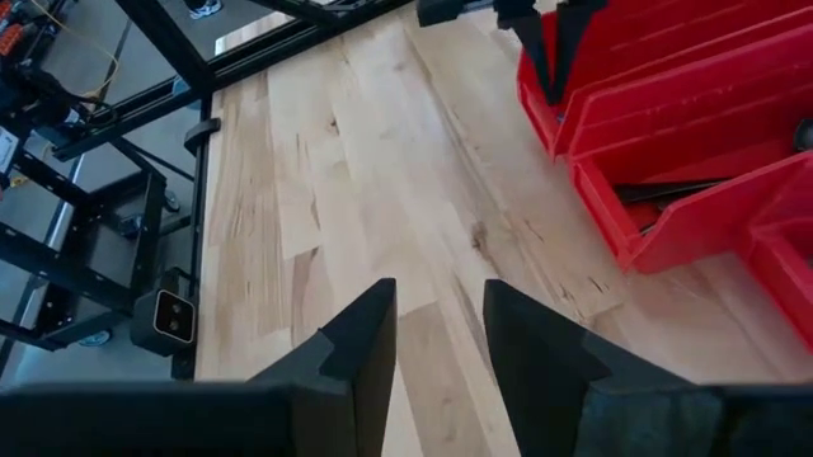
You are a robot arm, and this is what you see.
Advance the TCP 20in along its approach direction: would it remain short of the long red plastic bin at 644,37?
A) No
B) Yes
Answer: A)
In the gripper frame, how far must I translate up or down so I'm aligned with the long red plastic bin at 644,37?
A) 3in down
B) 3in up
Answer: B)
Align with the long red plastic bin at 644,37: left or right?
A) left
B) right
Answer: B)
